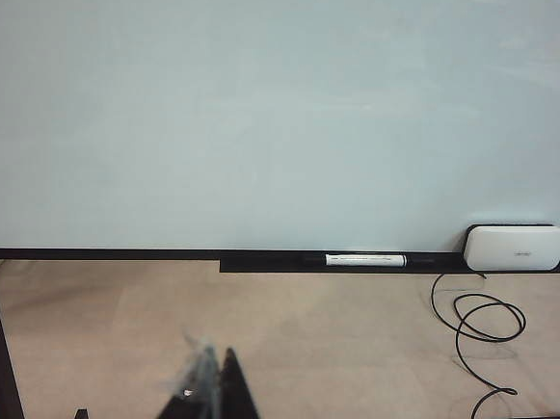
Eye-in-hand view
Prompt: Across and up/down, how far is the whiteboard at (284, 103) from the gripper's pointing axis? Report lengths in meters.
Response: The in-plane displacement from the gripper axis to the whiteboard at (284, 103) amounts to 0.034 m to the right and 0.078 m down.

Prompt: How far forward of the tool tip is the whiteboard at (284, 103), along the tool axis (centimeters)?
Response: About 42.2 cm along the axis.

